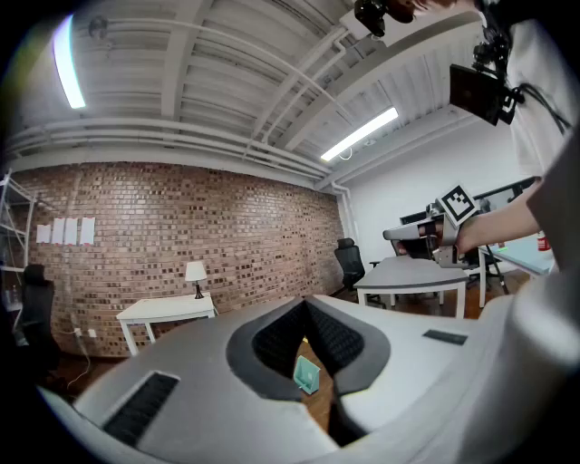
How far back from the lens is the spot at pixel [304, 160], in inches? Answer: ~82.7in
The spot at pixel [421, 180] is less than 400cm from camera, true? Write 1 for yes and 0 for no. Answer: 1
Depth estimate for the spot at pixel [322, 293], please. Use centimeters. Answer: ~237.2cm
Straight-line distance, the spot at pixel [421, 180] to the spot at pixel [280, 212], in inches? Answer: ~103.7in
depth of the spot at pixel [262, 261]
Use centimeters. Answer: ~181.6cm
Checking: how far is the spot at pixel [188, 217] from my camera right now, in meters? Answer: ~1.324m
